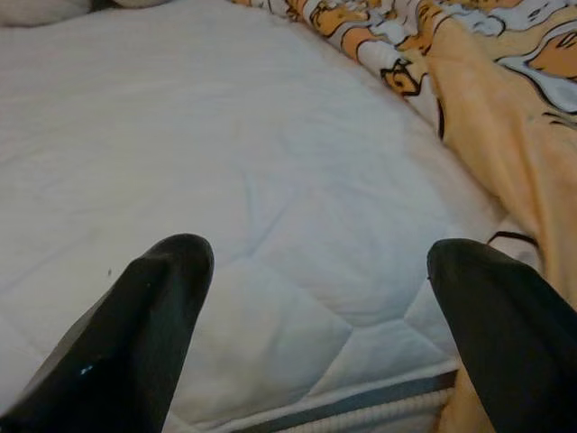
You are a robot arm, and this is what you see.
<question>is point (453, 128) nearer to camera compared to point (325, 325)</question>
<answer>no</answer>
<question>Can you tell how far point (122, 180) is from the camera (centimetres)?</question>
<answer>approx. 36.9 cm</answer>
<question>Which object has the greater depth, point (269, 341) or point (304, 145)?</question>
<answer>point (304, 145)</answer>
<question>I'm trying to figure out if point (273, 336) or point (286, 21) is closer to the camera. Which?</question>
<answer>point (273, 336)</answer>
